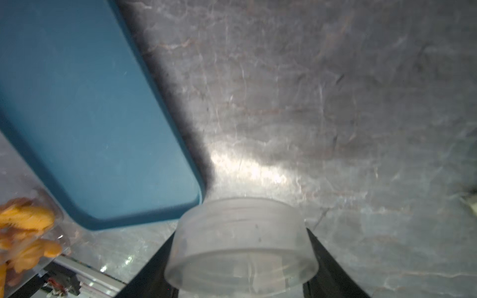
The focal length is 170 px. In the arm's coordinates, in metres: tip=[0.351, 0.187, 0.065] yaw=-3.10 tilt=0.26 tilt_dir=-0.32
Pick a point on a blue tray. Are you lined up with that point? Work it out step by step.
Blue tray: pixel (87, 123)
Where the gripper would land: (256, 183)
Gap right in the picture ≈ -0.173 m
Gap up in the picture ≈ 0.038 m
Picture right, in the arm's axes = (cos(yaw), sin(yaw)) = (cos(-3.10), sin(-3.10)) = (-0.999, -0.042)
Picture up, in the arm's axes = (-sin(yaw), cos(yaw)) = (0.042, -0.999)
Move = gap right * picture right + gap up * picture up = -0.173 * (-0.999, -0.042) + 0.038 * (0.042, -0.999) = (0.174, -0.031) m
Target = tip + move = (0.351, 0.187) + (0.174, -0.031) = (0.525, 0.156) m
Distance to move = sqrt(0.174^2 + (-0.031)^2) = 0.177 m
Lined up (within 0.02 m)? 0.177 >= 0.02, so no
